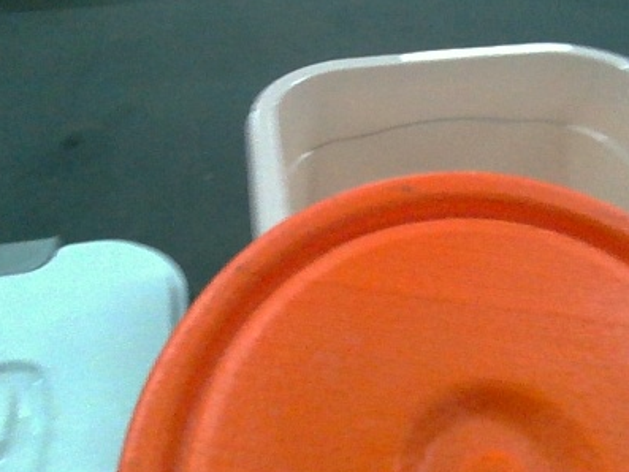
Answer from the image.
> Depth to the capacitor at (484, 393), please.
9.8cm
> Depth to pixel (37, 189), please.
55.2cm
> Depth to pixel (558, 168), please.
41.9cm
> Depth to pixel (560, 138), please.
40.7cm
> Depth to pixel (160, 79), please.
70.0cm
